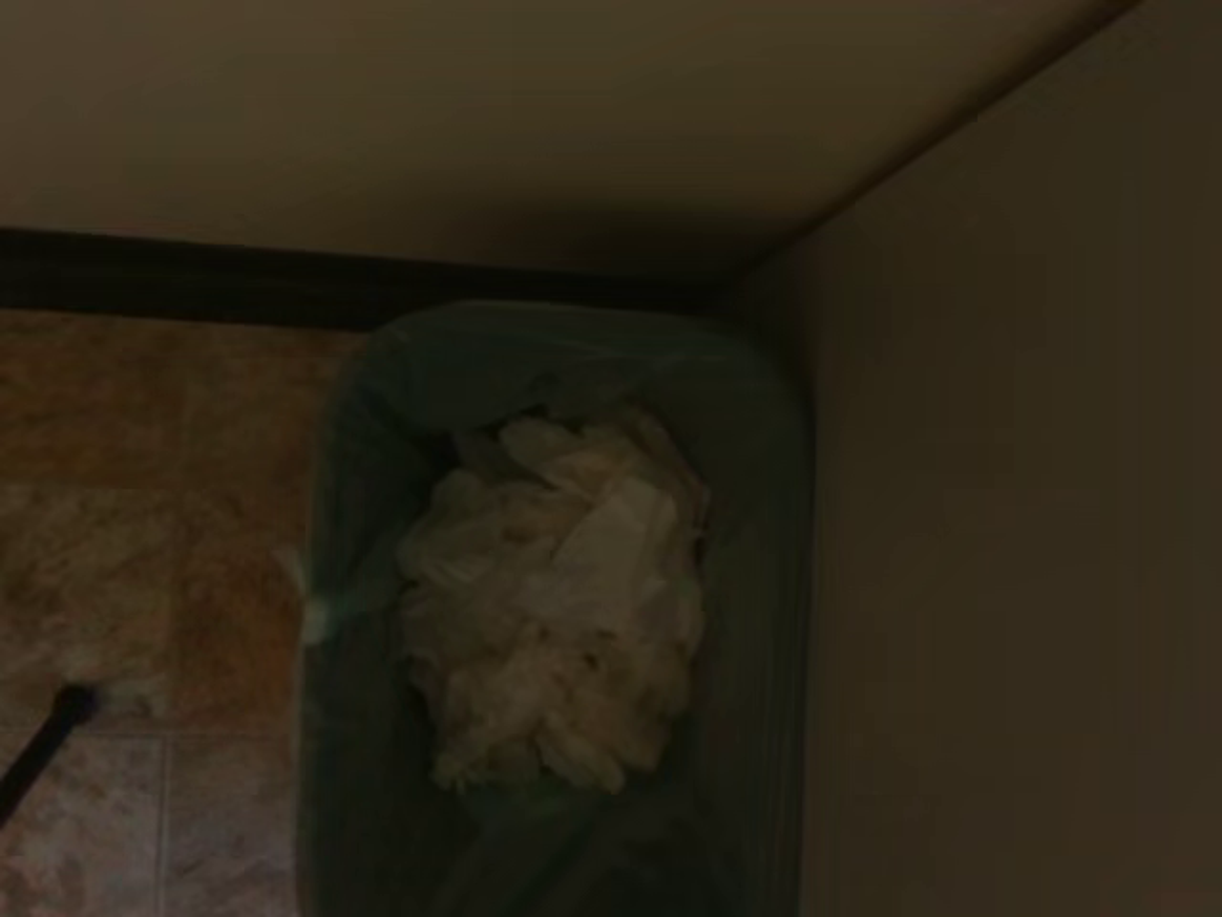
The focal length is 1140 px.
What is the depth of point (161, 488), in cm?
108.6
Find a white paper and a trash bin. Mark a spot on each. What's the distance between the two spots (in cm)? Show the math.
White paper: at (564, 602), depth ~ 84.5 cm
Trash bin: at (575, 339), depth ~ 68.2 cm
Difference in the image plane ~ 17.8 cm
Depth difference = 84.5 - 68.2 = 16.3 cm
Total distance = sqrt(difference in the image plane**2 + depth difference**2) = sqrt(17.8**2 + 16.3**2) = 24.1 cm
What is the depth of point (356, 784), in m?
0.715
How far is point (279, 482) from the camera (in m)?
1.102
